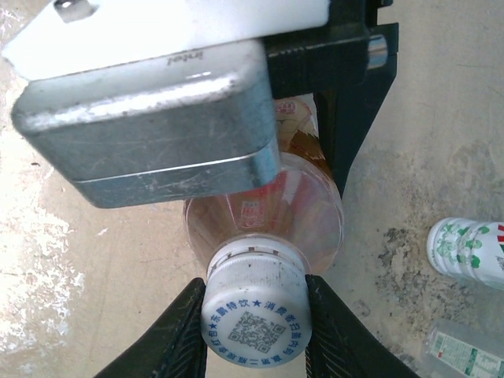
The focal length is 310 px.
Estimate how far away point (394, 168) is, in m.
0.346
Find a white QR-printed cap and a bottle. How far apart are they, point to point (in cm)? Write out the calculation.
White QR-printed cap: pixel (256, 319), depth ≈ 7.5 cm
Bottle: pixel (264, 236), depth ≈ 9.1 cm
Offset across the image ≈ 1.8 cm
Depth offset = 9.1 − 7.5 = 1.6 cm
Distance = √(offset across the image² + depth offset²) = √(1.8² + 1.6²) = 2.4 cm
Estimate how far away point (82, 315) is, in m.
0.249
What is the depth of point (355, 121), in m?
0.112
